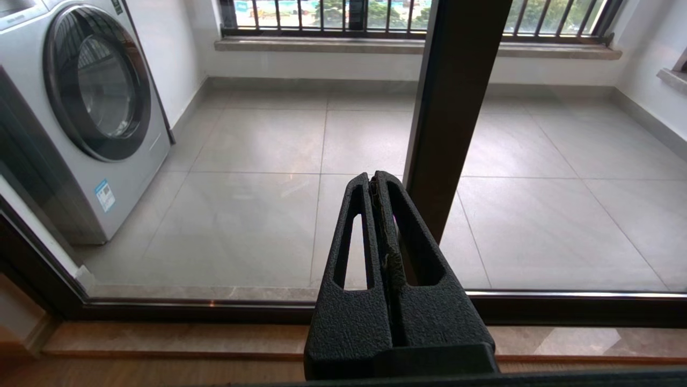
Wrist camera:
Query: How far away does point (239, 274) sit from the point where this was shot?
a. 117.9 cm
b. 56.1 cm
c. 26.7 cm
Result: a
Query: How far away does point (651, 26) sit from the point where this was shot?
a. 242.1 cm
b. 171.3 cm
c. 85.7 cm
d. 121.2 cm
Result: b
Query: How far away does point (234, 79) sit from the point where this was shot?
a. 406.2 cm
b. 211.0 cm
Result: b
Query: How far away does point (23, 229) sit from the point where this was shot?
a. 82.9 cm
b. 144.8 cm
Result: a
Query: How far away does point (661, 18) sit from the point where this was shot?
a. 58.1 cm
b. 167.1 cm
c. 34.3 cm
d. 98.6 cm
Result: b
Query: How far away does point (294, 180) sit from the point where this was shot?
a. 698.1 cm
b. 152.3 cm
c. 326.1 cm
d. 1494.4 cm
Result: b
